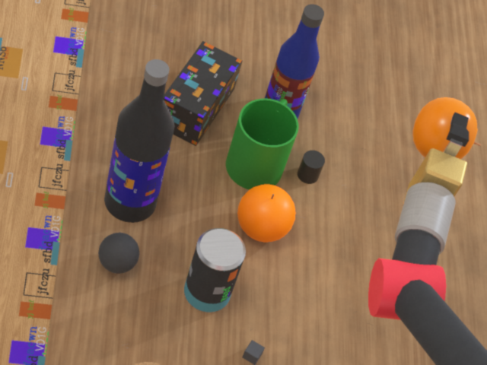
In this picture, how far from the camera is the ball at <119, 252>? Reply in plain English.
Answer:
The depth of the ball at <119, 252> is 1.73 m.
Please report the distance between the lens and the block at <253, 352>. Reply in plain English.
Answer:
The camera's distance to the block at <253, 352> comes out to 1.72 m.
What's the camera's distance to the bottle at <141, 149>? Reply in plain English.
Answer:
The bottle at <141, 149> is at a depth of 1.68 m.
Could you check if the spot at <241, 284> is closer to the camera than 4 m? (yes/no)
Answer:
yes
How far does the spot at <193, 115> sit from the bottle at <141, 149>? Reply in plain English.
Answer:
Measured in 3D, the distance from the bottle at <141, 149> to the spot at <193, 115> is 0.21 m.
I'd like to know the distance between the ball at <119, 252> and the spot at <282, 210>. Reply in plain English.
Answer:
The direct distance between the ball at <119, 252> and the spot at <282, 210> works out to 0.24 m.
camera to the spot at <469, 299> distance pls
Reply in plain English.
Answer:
From the viewpoint of this photo, the spot at <469, 299> is 1.86 m away.
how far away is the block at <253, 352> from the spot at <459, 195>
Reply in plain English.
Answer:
The distance of the spot at <459, 195> from the block at <253, 352> is about 0.45 m.
